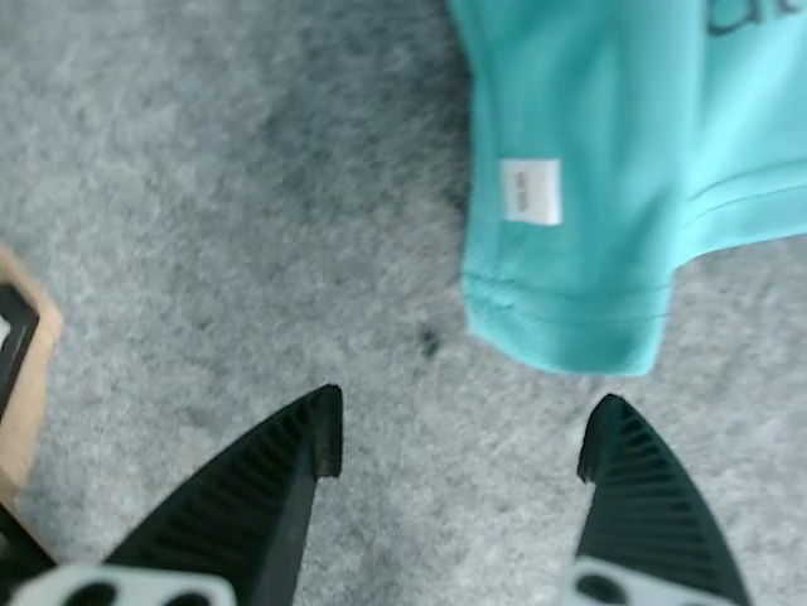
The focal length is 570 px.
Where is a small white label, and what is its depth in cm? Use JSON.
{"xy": [530, 192], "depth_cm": 15.5}
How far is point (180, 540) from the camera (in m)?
0.084
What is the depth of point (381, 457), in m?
0.178
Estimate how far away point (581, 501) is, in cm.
18.1
